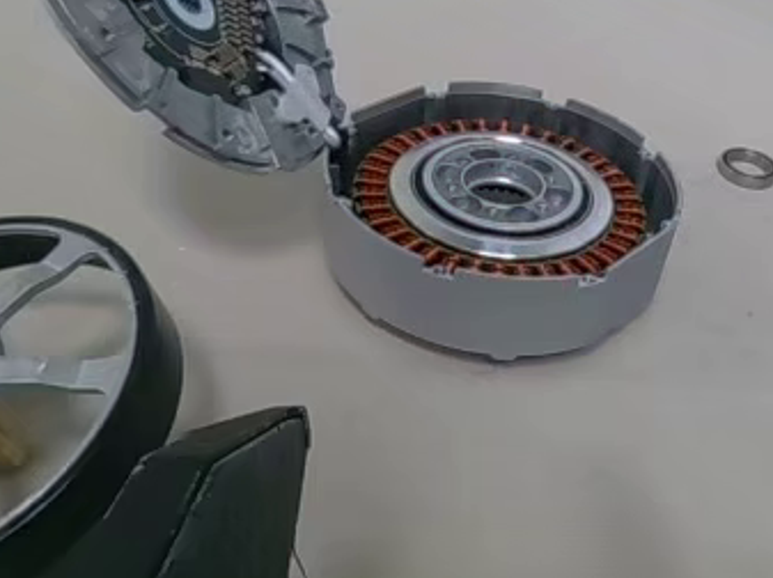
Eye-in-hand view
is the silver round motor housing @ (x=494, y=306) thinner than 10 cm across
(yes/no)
Yes
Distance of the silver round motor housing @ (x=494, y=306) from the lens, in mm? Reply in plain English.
The silver round motor housing @ (x=494, y=306) is at a depth of 189 mm.
